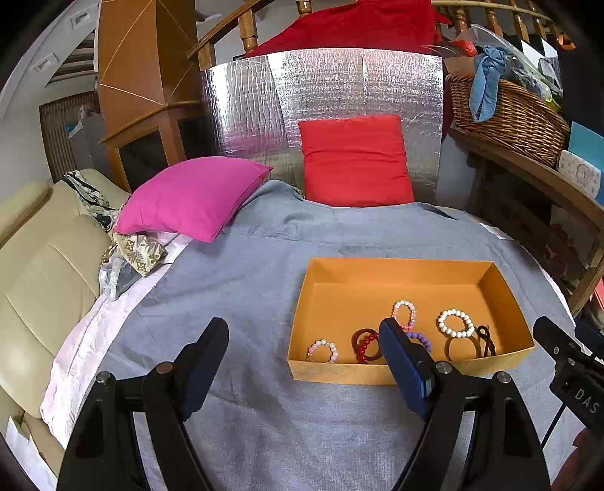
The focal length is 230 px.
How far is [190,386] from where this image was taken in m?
0.067

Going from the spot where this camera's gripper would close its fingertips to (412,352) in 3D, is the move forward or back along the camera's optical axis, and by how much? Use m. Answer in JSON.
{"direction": "back", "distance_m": 0.049}

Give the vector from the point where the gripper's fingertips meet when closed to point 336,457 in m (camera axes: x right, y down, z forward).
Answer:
(0.041, 0.200, 0.066)

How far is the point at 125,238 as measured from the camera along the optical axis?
0.553 m

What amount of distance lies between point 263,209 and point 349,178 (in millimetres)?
344

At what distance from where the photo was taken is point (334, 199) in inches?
29.95

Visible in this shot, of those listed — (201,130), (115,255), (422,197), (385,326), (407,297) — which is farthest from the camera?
(422,197)

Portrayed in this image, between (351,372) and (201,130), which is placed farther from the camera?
(201,130)

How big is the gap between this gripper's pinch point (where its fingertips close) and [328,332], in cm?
23.4

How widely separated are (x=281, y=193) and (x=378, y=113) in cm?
55.1

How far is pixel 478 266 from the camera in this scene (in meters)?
0.345

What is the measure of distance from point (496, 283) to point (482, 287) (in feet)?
0.140

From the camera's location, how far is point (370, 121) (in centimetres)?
76.1

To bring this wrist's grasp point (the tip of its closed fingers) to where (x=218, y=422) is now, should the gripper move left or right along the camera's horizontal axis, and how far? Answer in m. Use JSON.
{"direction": "left", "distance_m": 0.112}

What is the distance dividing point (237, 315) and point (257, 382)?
0.139 metres

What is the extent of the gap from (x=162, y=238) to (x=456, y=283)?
747mm

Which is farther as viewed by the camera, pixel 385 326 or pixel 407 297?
pixel 407 297

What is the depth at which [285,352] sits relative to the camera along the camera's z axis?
332 mm

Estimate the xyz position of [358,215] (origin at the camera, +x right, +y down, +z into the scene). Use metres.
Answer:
(0.165, -0.127, 0.649)

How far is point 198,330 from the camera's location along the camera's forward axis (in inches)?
14.71

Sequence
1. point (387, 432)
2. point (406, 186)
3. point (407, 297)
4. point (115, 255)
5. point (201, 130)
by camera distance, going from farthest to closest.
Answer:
point (201, 130), point (406, 186), point (115, 255), point (407, 297), point (387, 432)

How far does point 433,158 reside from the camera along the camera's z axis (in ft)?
2.715

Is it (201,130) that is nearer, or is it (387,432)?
(387,432)

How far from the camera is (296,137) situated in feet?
2.869

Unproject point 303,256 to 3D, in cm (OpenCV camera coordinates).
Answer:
(0.5, -0.6, 51.5)

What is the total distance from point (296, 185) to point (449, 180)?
73.9cm

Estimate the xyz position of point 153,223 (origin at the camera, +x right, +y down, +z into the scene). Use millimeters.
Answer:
(-363, -87, 480)
